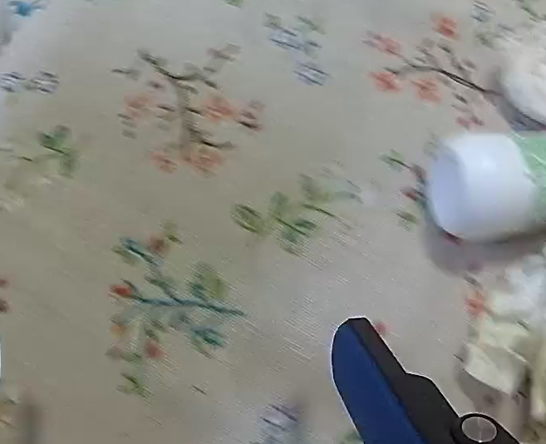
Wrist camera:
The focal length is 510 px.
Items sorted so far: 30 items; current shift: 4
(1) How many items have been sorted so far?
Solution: 30 items
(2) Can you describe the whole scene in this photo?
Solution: A pale cloth printed with small sprigs of flowers and leaves fills most of the view. A white cylindrical object with a green band lies on its side at the right, with crumpled whitish items near it. A blue and black gripper finger reaches in from the bottom.
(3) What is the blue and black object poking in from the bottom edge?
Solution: A gripper finger
(4) Please tell me the depth of the table located at (248, 23) as seen from the camera. I need it in centimeters.
Solution: 19.1
(5) Distance of the point at (531, 326) relative to the table located at (248, 23)? I need it in centimeters.
Solution: 15.6
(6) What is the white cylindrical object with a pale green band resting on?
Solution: It is resting on a light cloth with a floral pattern.
